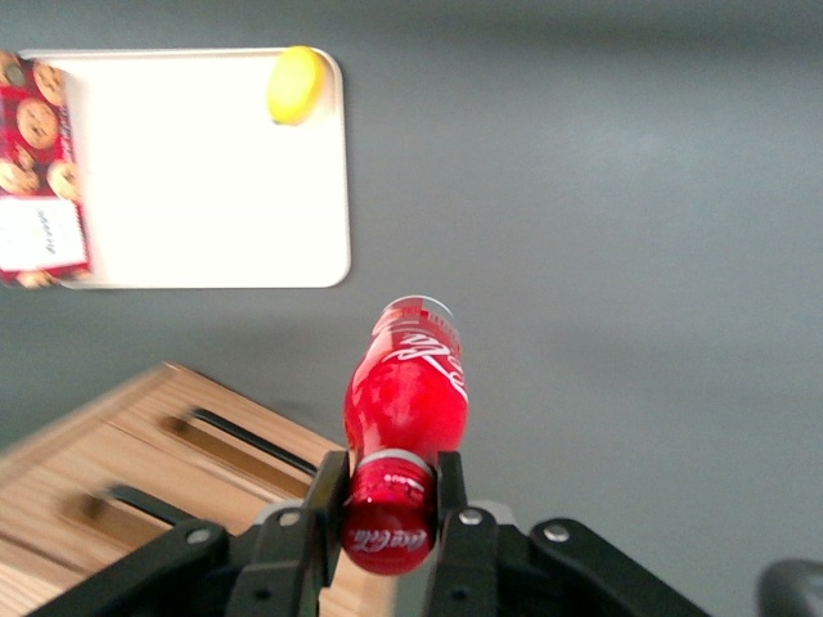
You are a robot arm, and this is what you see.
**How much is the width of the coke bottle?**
40 mm

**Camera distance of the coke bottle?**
166 mm

